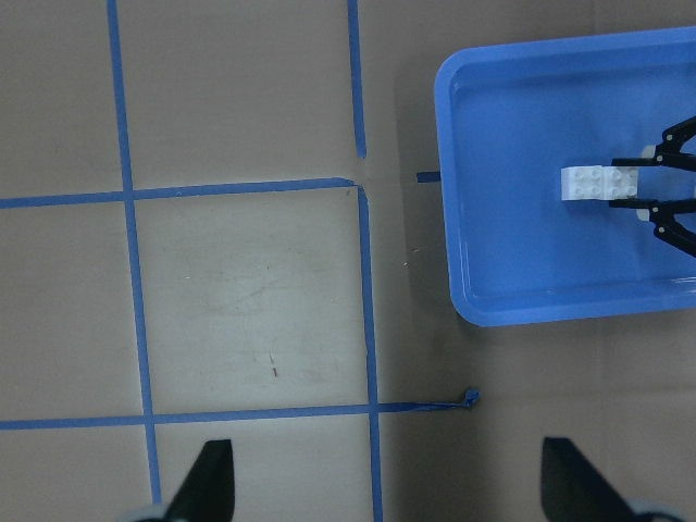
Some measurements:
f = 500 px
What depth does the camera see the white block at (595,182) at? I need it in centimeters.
49 centimeters
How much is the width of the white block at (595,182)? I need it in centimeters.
3 centimeters
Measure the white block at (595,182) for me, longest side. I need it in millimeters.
71 millimeters
